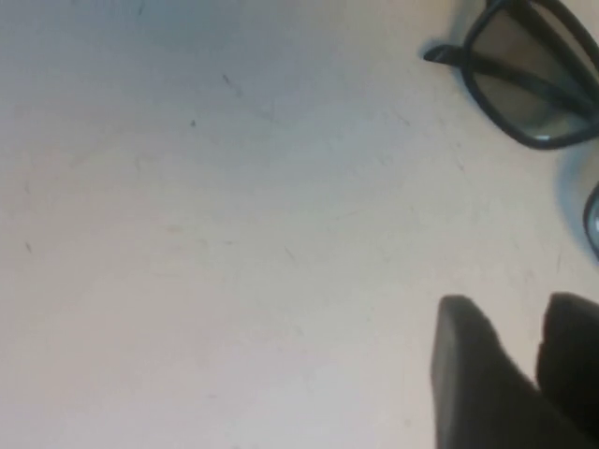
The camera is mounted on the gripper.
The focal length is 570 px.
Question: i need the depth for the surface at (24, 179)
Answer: Roughly 26.1 centimetres from the viewpoint.

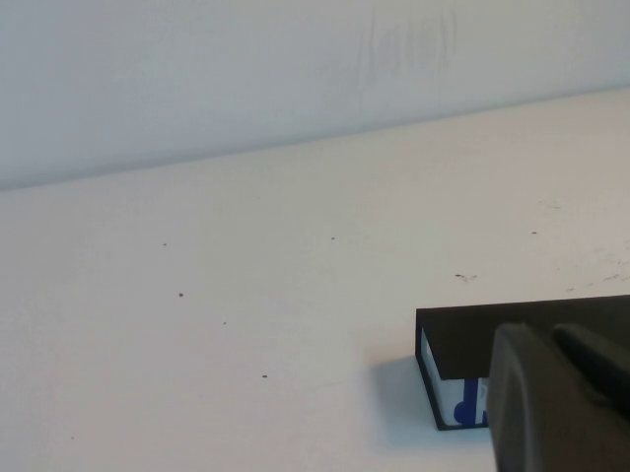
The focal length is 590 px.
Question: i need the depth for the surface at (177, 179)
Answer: Roughly 60.9 centimetres from the viewpoint.

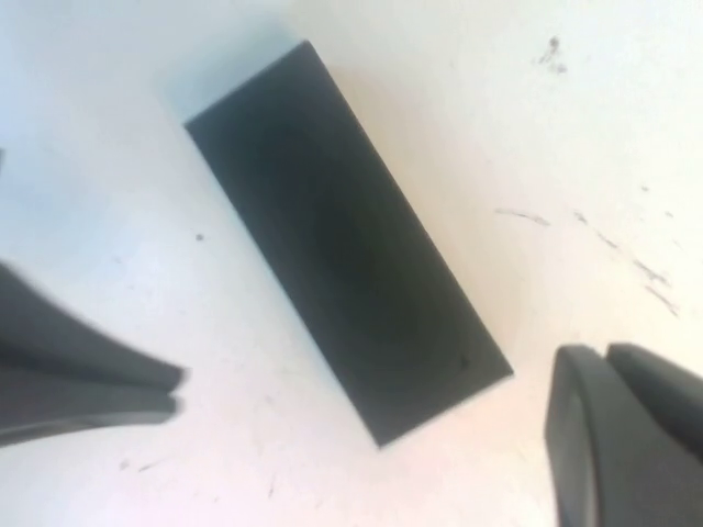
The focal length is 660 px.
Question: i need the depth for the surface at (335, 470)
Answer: Roughly 35.4 centimetres from the viewpoint.

